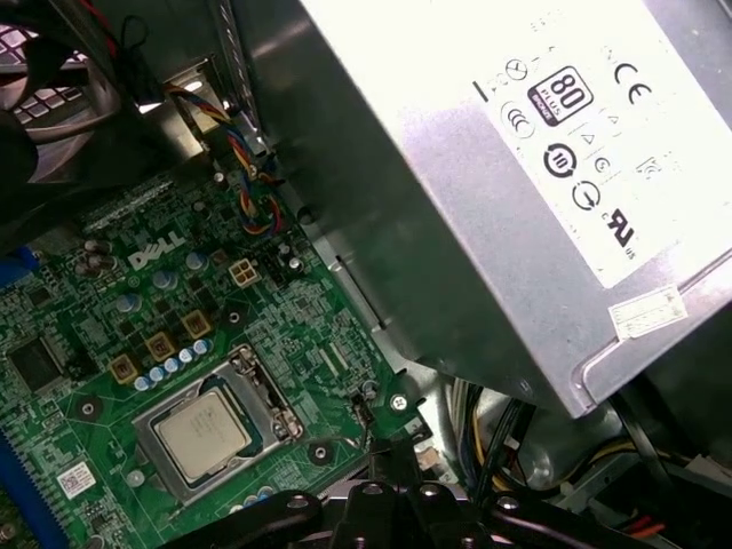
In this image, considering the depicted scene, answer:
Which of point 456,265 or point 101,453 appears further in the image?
point 101,453

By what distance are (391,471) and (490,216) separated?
8.4 cm

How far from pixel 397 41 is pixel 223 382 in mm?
168

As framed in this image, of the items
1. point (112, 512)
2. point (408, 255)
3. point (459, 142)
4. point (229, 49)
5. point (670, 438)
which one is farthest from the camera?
point (670, 438)

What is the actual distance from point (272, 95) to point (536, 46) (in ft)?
0.31

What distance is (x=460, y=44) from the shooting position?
0.09 metres

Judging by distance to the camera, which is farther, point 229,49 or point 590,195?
point 229,49

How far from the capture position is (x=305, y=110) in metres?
0.12

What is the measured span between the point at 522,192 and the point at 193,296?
170 mm

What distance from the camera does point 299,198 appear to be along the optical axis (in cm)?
23.2

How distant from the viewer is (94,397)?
0.20 metres

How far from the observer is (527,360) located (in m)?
0.08

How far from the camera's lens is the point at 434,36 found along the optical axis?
0.279 feet

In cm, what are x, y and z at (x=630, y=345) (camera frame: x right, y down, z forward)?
(4.9, 1.2, 8.3)

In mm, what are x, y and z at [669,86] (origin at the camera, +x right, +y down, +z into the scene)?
(61, -39, 90)

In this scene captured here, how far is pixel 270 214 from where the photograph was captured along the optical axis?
0.22 metres

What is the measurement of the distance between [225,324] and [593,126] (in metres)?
0.17

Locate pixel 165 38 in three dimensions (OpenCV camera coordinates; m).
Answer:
(-0.072, -0.086, 0.159)

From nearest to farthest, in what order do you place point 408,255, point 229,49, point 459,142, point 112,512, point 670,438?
point 459,142
point 408,255
point 229,49
point 112,512
point 670,438

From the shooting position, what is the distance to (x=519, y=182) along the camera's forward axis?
0.276ft

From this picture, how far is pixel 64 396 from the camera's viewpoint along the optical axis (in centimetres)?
20.1

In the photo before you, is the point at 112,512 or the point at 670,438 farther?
the point at 670,438

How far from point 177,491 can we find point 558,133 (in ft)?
0.68
